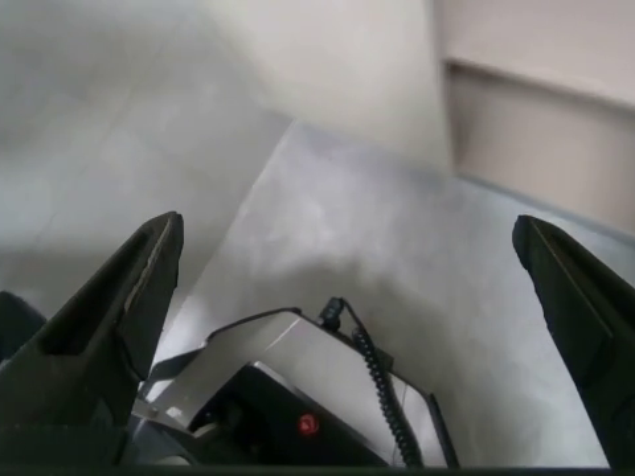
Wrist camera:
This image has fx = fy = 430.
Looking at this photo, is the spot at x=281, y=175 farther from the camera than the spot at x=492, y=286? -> yes
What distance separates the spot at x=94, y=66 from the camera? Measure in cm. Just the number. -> 58.7
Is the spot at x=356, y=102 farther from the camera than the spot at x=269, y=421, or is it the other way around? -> spot at x=269, y=421
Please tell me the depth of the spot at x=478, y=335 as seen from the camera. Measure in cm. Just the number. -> 75.1
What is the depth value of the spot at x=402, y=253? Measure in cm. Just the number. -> 84.3
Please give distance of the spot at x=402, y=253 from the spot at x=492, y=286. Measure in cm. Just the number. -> 17.4
